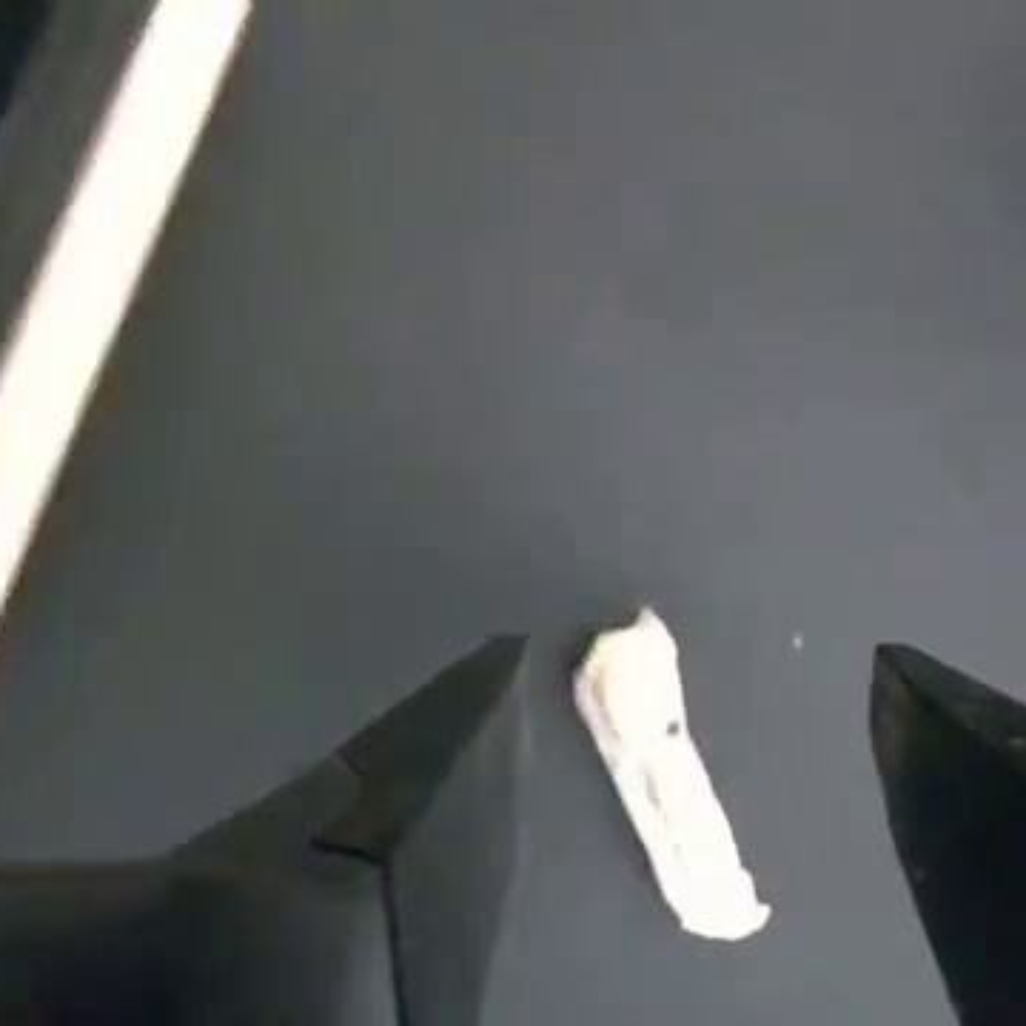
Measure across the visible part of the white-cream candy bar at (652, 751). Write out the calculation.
True size ≈ 7.6 cm
Edge pixels: (609, 630), (720, 938)
Size in the image = √((720 - 609)² + (938 - 630)²) = 327 px
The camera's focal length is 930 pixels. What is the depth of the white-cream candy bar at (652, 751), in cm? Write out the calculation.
Distance = focal length · true size / size in the image = 930 · 7.6 / 327 = 21.6 cm
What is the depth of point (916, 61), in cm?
23.1
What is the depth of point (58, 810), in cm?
19.6
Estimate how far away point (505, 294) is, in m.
0.214
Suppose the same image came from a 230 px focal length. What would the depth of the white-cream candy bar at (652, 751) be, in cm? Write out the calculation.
Distance = focal length · true size / size in the image = 230 · 7.6 / 327 = 5.3 cm
